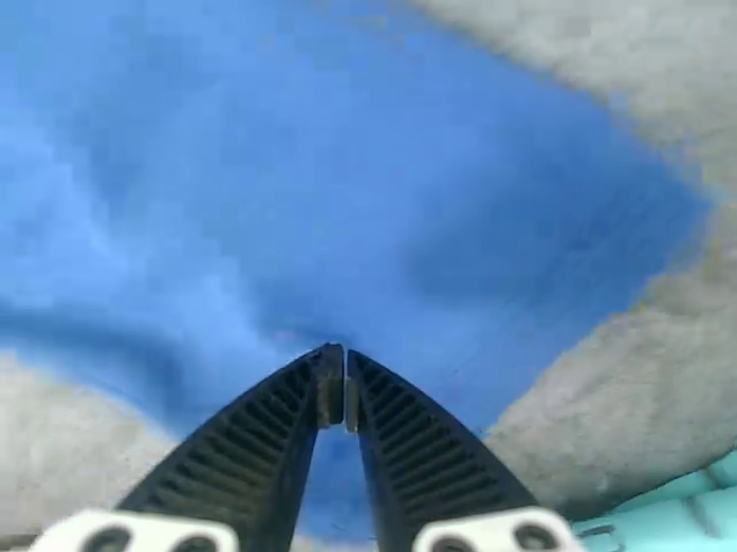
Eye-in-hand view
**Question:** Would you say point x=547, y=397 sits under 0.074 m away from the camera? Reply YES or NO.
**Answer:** NO

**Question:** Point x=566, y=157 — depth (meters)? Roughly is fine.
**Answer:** The z-distance from the camera to point x=566, y=157 is 0.13 m.

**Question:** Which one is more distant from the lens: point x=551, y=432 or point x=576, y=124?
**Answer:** Depth comparison of point x=551, y=432 and point x=576, y=124: the farther is point x=551, y=432.

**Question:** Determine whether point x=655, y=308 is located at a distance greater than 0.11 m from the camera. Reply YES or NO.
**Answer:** YES

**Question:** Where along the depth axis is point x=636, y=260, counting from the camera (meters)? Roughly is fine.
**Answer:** The photo places point x=636, y=260 at a depth of 0.14 m.

